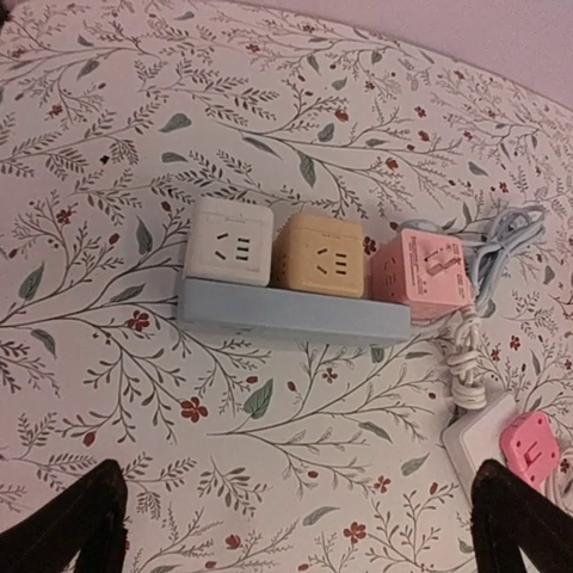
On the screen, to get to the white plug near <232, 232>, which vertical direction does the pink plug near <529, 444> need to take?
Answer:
Up.
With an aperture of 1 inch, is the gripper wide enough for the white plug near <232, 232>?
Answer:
No.
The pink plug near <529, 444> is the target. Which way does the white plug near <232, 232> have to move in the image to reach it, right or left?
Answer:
Right.
